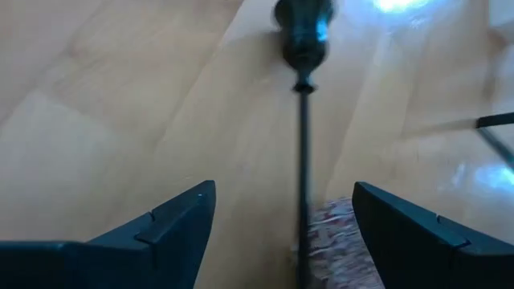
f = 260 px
<question>To get my fingers lined up with the thin black-stemmed candle holder @ (304, 136), which way and how far do I move sideways? Round it.</question>
<answer>right 1 cm</answer>
<question>Depth estimate for the thin black-stemmed candle holder @ (304, 136), please.
A) 19 cm
B) 12 cm</question>
<answer>B</answer>
<question>The thin black-stemmed candle holder @ (304, 136): how far above or below the gripper axis, as the wrist camera sees it? Round it.</question>
<answer>up 2 cm</answer>
